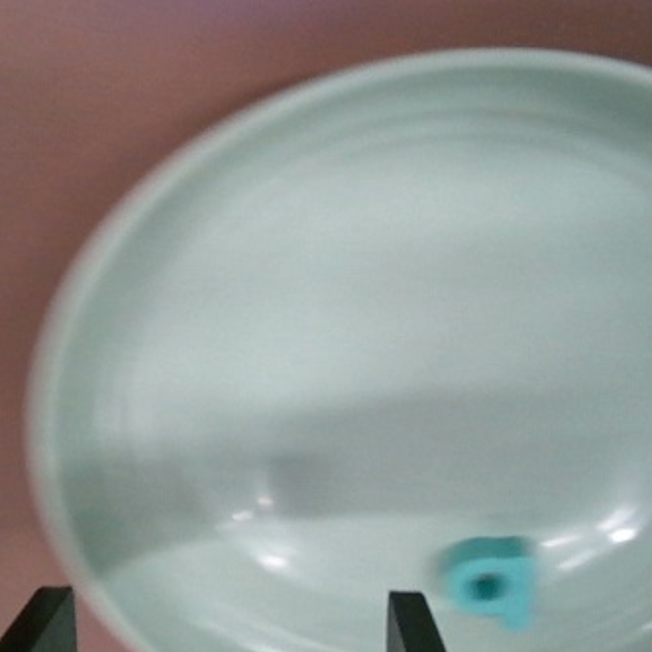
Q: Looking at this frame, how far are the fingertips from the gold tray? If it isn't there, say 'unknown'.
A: unknown
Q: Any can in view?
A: No
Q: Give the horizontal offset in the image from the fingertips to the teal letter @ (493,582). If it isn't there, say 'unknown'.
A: 7.2 cm right
